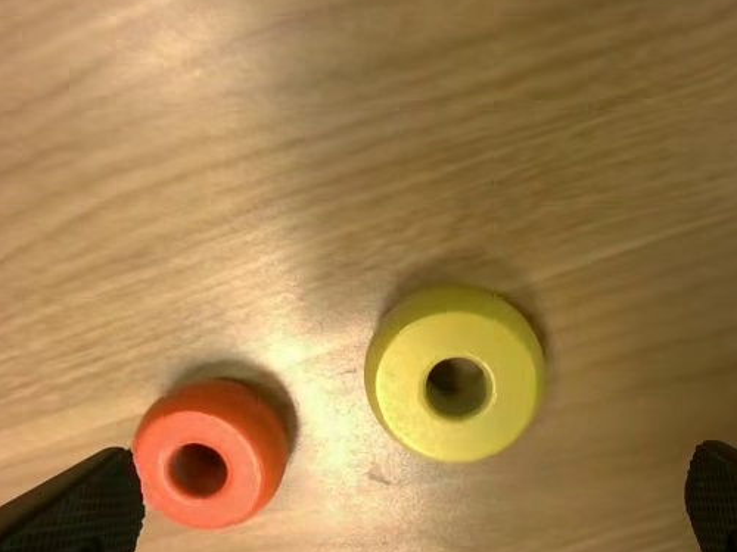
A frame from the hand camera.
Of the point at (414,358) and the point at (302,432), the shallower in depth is the point at (414,358).
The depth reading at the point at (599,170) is 153 millimeters.
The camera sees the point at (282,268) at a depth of 168 millimeters.
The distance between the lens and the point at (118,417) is 184 millimeters.
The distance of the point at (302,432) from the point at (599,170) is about 116 millimeters.
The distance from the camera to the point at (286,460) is 181 millimeters.
